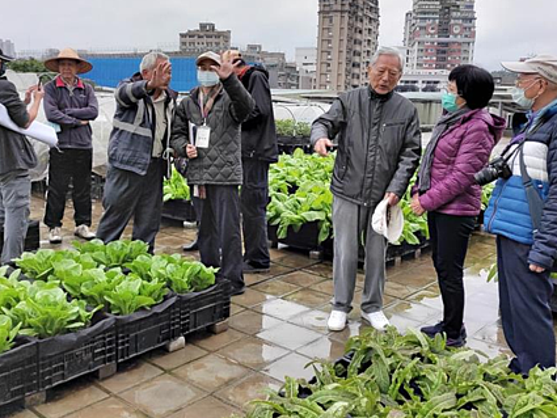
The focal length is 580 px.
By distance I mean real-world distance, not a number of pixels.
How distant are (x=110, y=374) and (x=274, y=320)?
1.23 meters

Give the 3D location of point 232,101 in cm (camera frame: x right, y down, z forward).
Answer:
(-31, -73, 386)

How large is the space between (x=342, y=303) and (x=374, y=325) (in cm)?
24

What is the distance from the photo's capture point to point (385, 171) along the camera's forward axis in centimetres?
353

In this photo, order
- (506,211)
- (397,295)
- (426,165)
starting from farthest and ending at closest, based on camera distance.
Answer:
(397,295) > (426,165) > (506,211)

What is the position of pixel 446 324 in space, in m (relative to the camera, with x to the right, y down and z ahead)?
(1.01, 0.69, 3.53)

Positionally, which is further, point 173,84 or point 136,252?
point 173,84

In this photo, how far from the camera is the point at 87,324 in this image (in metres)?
2.92

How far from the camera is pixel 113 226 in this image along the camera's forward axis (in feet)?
14.3

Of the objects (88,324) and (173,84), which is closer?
(88,324)

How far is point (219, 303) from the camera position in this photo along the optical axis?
358cm

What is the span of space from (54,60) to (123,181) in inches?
69.9

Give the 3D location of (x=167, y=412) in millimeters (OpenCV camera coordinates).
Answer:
(-517, 939, 2709)

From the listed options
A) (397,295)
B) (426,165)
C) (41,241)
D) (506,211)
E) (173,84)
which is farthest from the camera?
(173,84)

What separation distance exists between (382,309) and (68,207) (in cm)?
447

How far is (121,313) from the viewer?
10.2 feet

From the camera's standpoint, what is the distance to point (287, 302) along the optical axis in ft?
13.9

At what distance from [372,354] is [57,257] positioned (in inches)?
82.7

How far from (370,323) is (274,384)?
104 centimetres

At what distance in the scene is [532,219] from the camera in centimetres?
273

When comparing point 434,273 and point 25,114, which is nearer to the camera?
point 25,114

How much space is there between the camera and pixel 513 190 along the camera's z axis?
282 centimetres

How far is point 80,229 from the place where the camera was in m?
5.68
